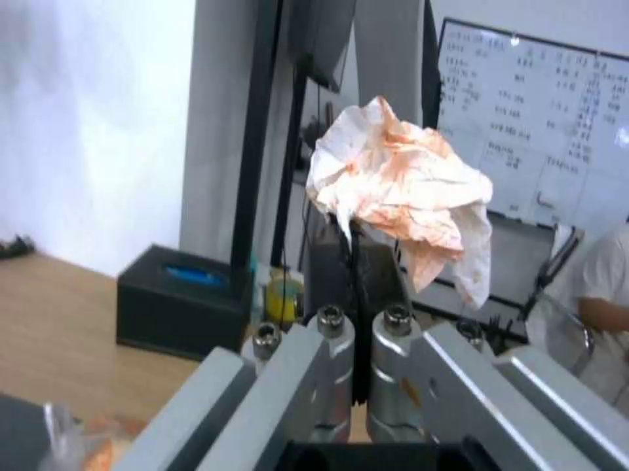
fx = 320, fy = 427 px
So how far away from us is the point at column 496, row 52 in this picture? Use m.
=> Approximately 2.30 m.
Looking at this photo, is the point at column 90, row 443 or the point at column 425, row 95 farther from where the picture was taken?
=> The point at column 425, row 95.
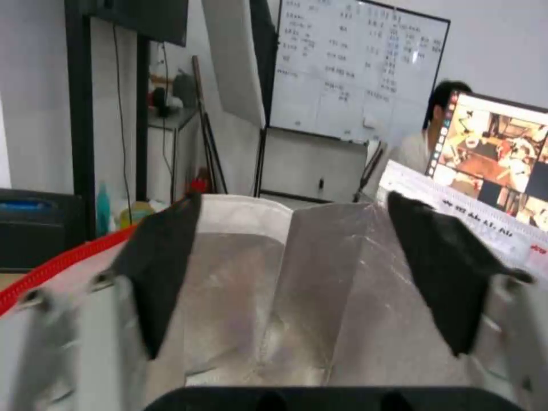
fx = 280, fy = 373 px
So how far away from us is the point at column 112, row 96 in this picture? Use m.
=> Approximately 1.09 m.
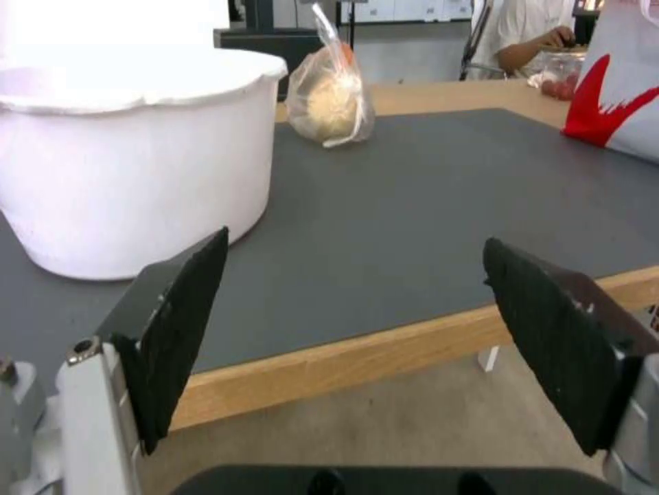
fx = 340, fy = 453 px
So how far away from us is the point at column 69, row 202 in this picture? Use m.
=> Approximately 0.20 m.
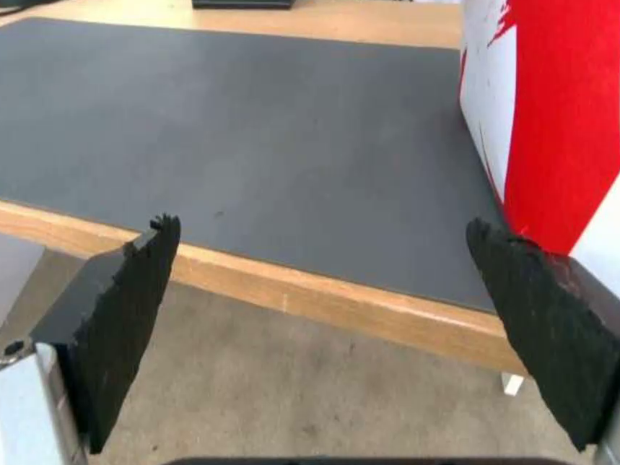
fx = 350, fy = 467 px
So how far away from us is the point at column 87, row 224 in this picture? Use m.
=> Approximately 0.28 m.
